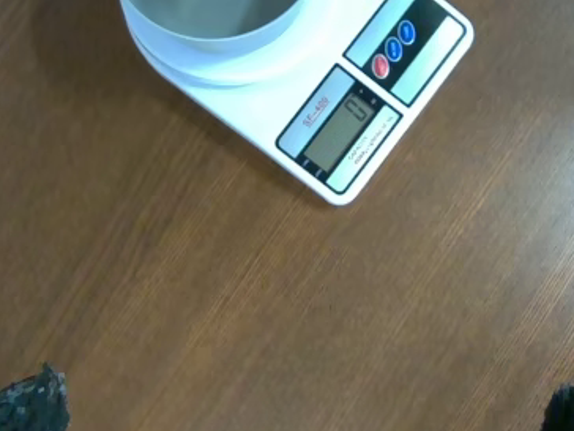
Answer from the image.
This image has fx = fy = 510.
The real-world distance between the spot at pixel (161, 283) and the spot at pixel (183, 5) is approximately 0.18 m.
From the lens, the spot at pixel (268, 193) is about 0.35 m away.
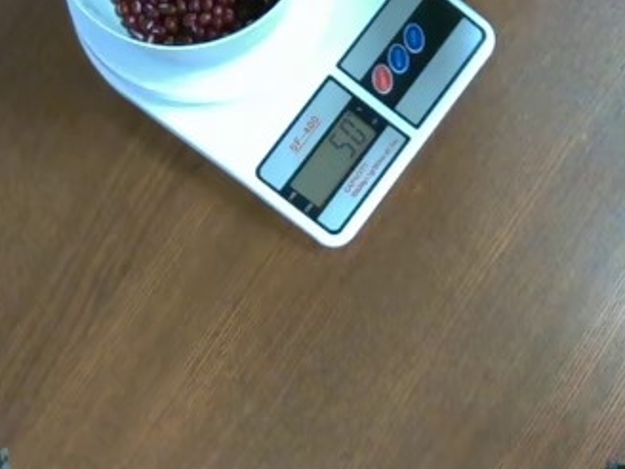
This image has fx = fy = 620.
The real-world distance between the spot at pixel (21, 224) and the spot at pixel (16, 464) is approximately 0.13 m.
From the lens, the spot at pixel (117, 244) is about 0.35 m away.
